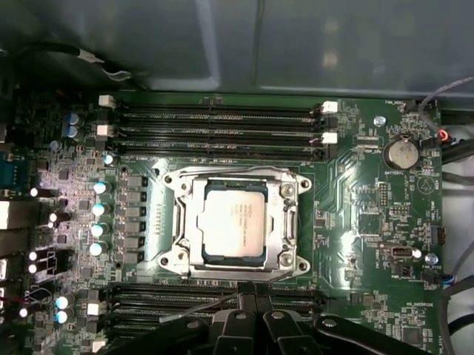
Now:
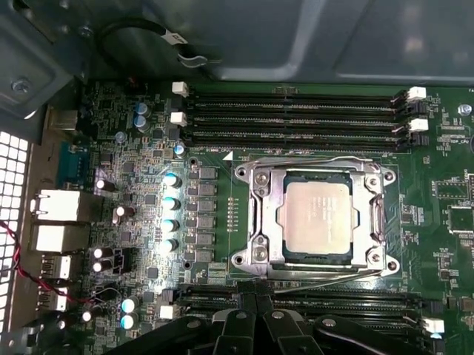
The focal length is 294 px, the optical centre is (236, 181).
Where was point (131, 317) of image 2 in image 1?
[65, 313]
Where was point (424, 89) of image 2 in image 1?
[335, 103]
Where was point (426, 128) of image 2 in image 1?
[334, 141]
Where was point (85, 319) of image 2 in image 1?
[22, 315]
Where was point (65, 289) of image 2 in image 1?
[2, 289]
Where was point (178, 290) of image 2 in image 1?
[105, 289]
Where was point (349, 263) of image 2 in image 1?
[262, 265]
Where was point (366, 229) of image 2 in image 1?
[279, 234]
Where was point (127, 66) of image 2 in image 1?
[56, 79]
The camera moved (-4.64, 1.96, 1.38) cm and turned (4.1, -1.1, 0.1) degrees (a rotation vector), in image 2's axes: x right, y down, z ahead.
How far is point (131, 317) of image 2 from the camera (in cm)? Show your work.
Same point in image 1: (65, 313)
Lens distortion: small
Corrected for the turn = (65, 313) rotated by (-4.1, 1.1, -0.1) degrees = (67, 338)
Parallax in x = 67 - 131 = -64 px
Pixels from centre = 67 - 236 = -169 px
Depth = (focal length * move right - pixels from centre * move ahead) / parallax = (294 * (-4.64) - (-169) * 1.38) / (-64) = (-1364.16 - (-233.22)) / (-64) = -1130.94 / (-64) = 17.7 cm
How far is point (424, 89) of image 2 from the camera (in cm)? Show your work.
Same point in image 1: (335, 103)
Lens distortion: small
Corrected for the turn = (335, 103) rotated by (-4.1, 1.1, -0.1) degrees = (340, 125)
Parallax in x = 340 - 424 = -84 px
Pixels from centre = 340 - 236 = 104 px
Depth = (focal length * move right - pixels from centre * move ahead) / parallax = (294 * (-4.64) - 104 * 1.38) / (-84) = (-1364.16 - 143.52) / (-84) = -1507.68 / (-84) = 17.9 cm
